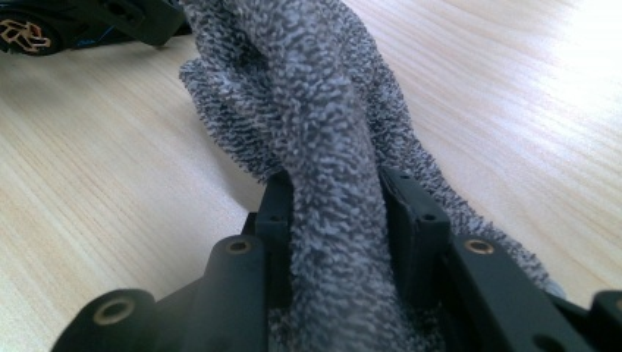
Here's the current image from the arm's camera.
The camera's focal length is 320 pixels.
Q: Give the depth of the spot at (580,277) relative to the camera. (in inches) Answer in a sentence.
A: The z-distance from the camera to the spot at (580,277) is 4 in.
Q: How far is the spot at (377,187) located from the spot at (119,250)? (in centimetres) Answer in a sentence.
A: The spot at (119,250) lies at a distance from the spot at (377,187) of about 9 cm.
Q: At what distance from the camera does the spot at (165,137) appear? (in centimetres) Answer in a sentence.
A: Along the camera's viewing axis, the spot at (165,137) is 13 cm out.
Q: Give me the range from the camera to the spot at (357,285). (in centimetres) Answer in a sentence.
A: The estimated depth of the spot at (357,285) from the camera is 7 cm.
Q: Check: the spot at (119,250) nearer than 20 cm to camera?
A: Yes
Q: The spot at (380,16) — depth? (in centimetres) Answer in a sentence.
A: Along the camera's viewing axis, the spot at (380,16) is 17 cm out.
